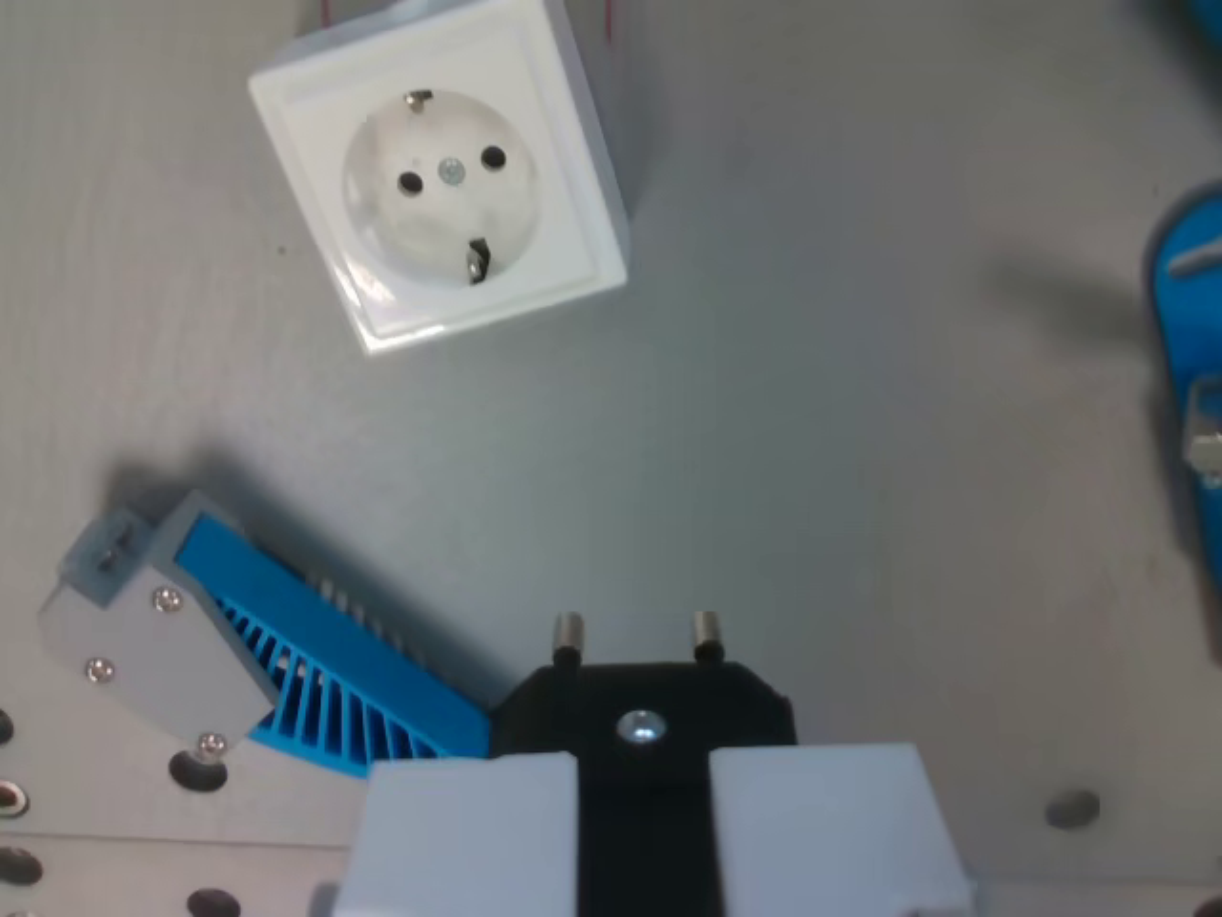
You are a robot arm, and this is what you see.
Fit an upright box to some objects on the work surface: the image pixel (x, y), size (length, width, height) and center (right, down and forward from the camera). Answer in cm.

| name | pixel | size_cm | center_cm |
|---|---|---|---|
| blue and gray device | [193, 627] | [12.0, 4.1, 4.2] | [-9.2, 5.6, 32.3] |

